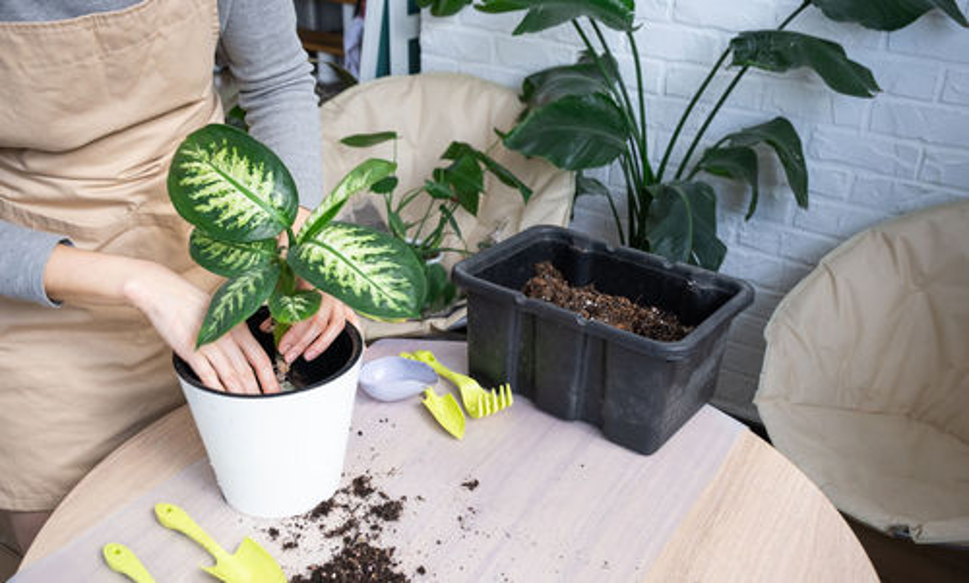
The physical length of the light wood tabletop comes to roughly 0.91 m.
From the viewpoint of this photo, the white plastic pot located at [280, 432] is 1.36 m away.
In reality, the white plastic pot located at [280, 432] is 0.21 m wide.
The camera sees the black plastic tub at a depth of 1.55 m.
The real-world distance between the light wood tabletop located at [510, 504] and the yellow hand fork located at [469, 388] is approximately 0.21 m.
